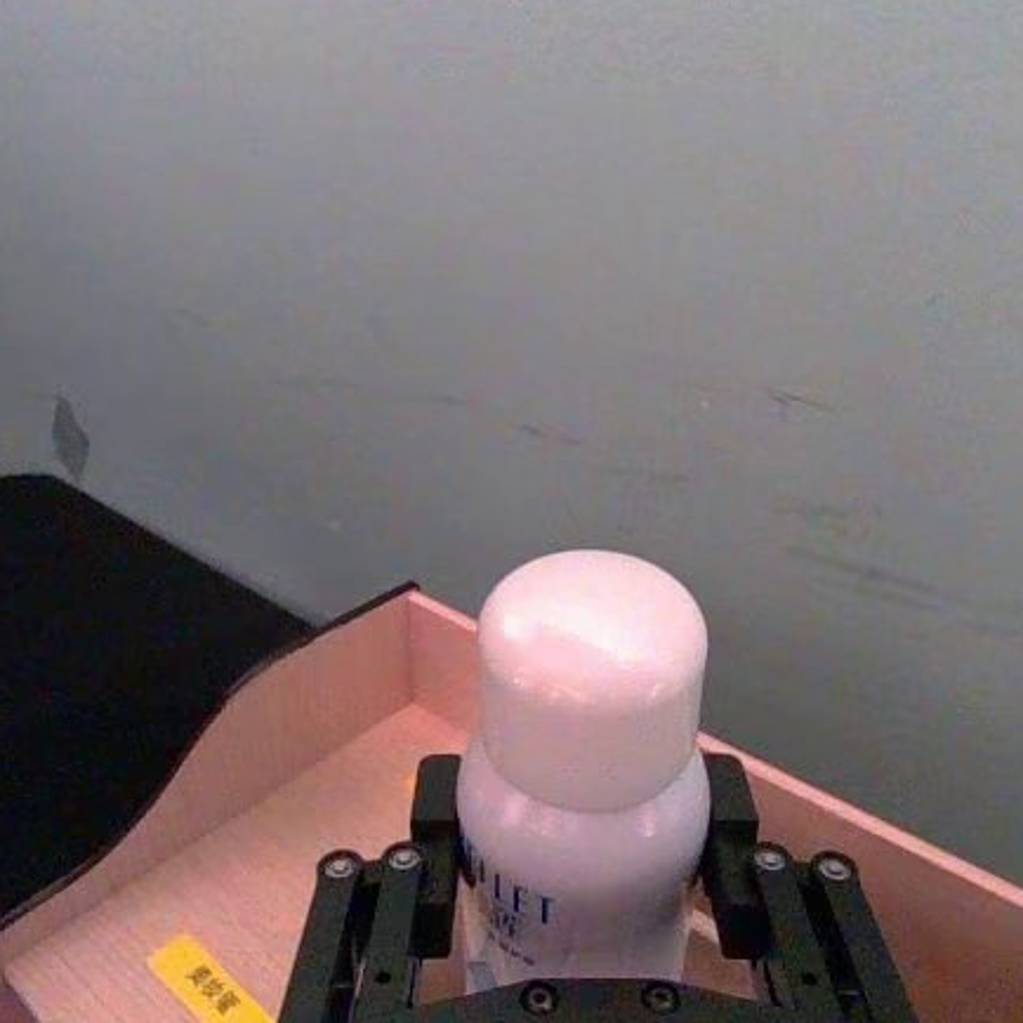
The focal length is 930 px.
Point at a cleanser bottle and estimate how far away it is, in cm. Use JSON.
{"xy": [581, 779], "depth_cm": 13.1}
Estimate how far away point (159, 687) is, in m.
0.542
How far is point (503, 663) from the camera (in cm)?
13.2
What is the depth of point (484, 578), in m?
0.484
